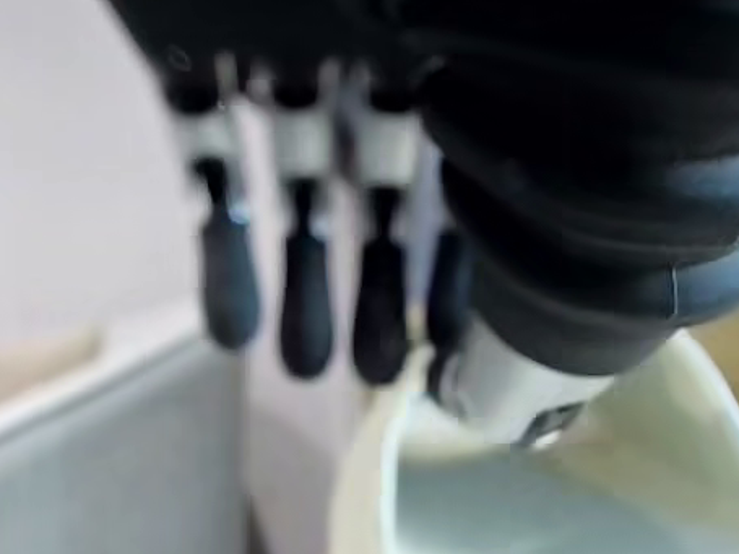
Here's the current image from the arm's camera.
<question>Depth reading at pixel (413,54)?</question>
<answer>about 8.3 centimeters</answer>
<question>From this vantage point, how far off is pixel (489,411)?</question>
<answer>about 14.5 centimeters</answer>
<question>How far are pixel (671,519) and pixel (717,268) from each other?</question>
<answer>about 14.1 centimeters</answer>
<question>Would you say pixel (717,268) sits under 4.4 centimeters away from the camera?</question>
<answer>no</answer>
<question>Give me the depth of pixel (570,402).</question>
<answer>about 12.4 centimeters</answer>
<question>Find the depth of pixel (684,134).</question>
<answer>about 6.4 centimeters</answer>
